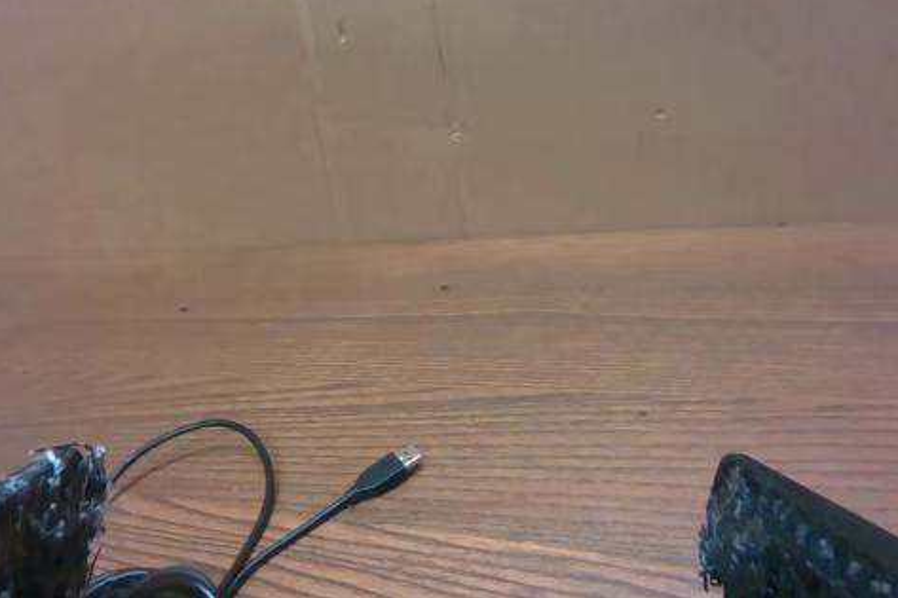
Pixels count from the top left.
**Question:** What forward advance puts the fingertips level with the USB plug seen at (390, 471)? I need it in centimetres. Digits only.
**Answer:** 19.9

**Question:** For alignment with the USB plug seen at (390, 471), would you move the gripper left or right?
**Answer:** left

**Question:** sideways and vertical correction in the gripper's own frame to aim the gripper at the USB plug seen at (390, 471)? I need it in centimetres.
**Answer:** left 1.4, then down 18.8

